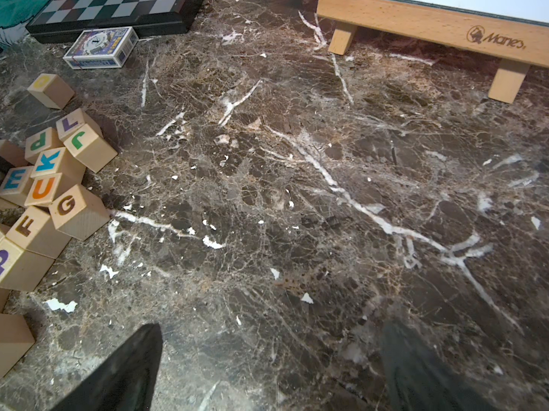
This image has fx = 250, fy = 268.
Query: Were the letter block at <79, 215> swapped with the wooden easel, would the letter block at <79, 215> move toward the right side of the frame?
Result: yes
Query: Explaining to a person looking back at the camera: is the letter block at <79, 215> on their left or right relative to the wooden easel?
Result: right
